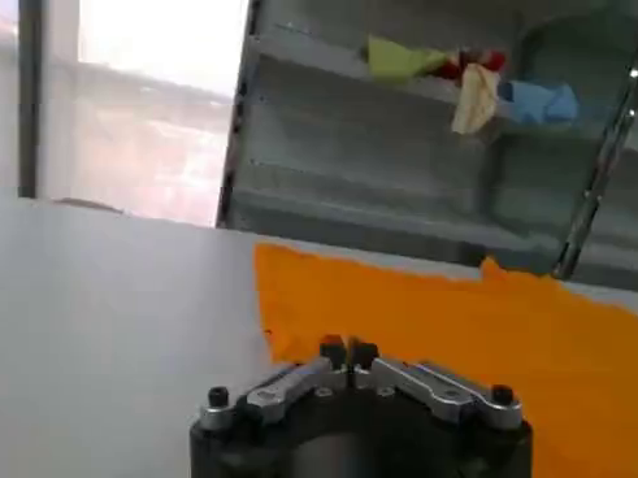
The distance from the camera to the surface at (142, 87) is 4.9 ft.
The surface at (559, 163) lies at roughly 4.7 ft from the camera.
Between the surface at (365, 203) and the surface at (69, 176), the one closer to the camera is the surface at (365, 203).
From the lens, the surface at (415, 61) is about 3.3 ft away.
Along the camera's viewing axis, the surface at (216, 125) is 5.1 ft out.
